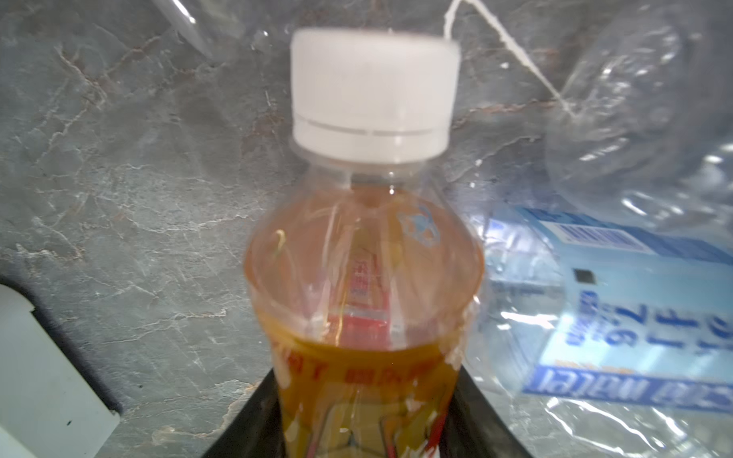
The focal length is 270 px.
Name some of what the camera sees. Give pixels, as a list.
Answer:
- amber-orange bottle [365,268]

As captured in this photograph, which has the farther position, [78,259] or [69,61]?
[78,259]

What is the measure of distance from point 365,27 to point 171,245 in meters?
0.137

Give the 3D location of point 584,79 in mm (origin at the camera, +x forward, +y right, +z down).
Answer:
(98, 82, -53)

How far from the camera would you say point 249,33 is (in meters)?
0.096

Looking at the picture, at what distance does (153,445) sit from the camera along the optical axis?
0.796 feet

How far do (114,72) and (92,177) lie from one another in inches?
2.00

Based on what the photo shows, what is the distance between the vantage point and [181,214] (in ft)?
0.438

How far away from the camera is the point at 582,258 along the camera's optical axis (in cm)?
8.1

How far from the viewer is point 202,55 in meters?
0.100

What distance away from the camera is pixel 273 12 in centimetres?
9.3

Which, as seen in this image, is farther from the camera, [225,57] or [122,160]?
[122,160]

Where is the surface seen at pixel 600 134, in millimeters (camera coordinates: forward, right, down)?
(107, 95, -36)

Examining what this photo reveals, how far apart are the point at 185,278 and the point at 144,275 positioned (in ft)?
0.076

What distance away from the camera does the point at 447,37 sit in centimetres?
9.4

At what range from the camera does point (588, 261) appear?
8.0 centimetres

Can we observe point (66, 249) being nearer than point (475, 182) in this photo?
No

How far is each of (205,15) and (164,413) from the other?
261mm
